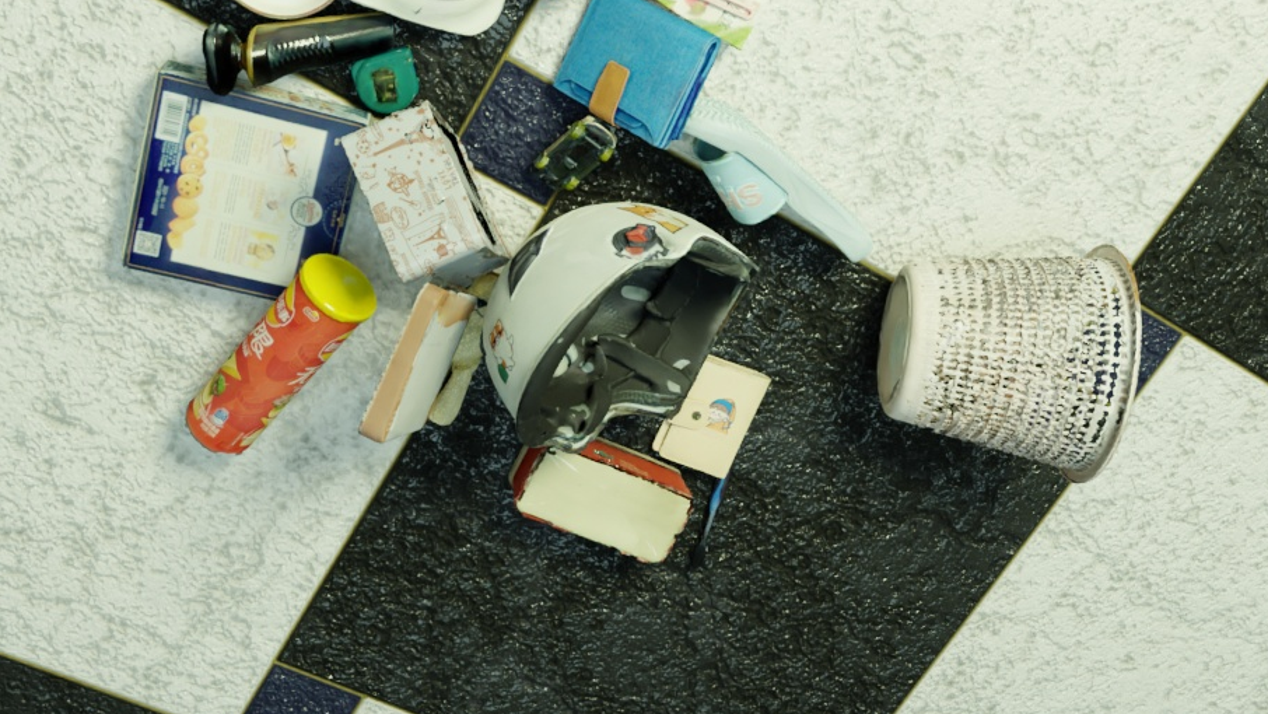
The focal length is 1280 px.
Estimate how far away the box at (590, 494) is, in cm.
126.5
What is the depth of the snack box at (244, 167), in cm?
112.1
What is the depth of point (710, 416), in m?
1.268
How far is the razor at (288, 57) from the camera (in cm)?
107.0
